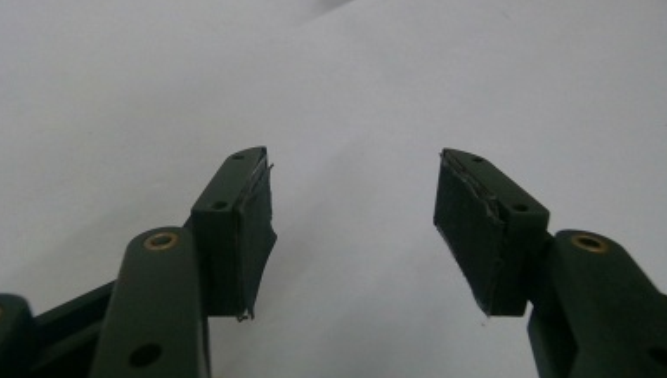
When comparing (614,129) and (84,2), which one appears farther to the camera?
(614,129)

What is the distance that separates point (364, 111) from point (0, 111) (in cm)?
14.4

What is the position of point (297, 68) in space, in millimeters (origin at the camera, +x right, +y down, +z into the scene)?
(-17, -56, 176)

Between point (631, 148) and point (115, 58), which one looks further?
point (631, 148)

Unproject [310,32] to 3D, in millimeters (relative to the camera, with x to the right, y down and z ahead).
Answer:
(-11, -79, 187)

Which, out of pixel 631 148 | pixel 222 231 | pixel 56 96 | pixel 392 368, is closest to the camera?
pixel 222 231

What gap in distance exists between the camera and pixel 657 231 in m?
0.17

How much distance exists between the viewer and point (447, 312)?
139 millimetres

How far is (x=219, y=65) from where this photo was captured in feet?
0.55

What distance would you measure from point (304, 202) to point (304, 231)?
0.01 m

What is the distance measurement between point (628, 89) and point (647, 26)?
0.217 ft

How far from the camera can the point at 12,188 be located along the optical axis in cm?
12.9

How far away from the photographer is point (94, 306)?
0.07m

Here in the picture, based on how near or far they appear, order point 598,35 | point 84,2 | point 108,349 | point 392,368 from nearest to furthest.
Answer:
point 108,349 < point 392,368 < point 84,2 < point 598,35

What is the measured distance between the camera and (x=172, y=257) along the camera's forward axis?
0.07m

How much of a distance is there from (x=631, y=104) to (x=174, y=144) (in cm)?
23.9

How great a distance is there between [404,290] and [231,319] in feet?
0.20

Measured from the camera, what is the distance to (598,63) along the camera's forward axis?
0.721ft

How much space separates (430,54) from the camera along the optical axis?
19.6 centimetres

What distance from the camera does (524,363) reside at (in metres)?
0.14

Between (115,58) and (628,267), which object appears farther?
(115,58)

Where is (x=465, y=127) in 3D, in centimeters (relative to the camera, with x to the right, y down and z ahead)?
(6.3, -2.9, 17.9)

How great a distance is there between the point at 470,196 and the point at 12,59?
18.2 centimetres
